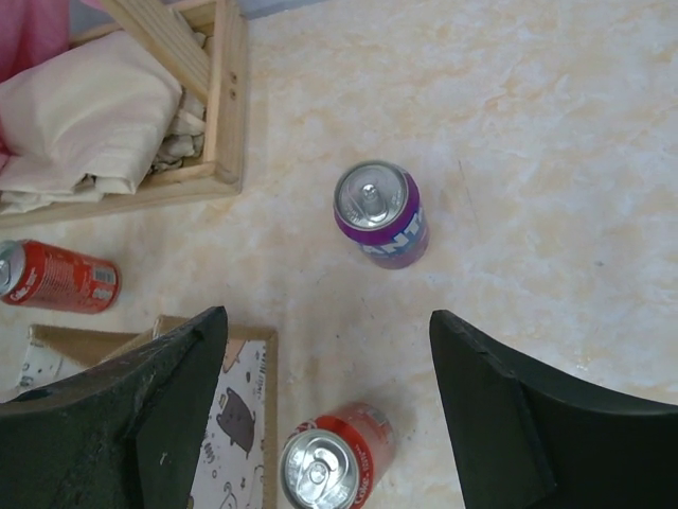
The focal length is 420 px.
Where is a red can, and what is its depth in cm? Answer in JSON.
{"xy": [46, 276], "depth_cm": 39.3}
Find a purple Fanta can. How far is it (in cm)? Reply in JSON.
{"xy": [377, 204], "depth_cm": 29.2}
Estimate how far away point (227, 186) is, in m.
0.443
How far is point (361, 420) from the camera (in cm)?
30.3
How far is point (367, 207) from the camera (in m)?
0.295
